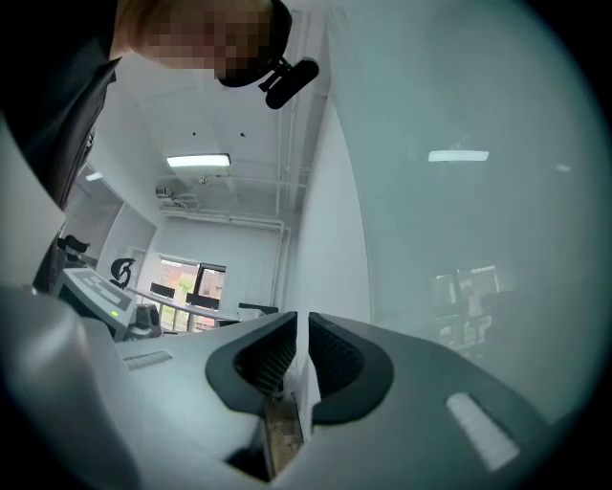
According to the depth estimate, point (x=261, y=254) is 3.50 m from the camera.
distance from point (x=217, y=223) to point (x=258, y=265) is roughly 1.72 m
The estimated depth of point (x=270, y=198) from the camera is 3.95 m.
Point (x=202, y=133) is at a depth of 2.09 m.
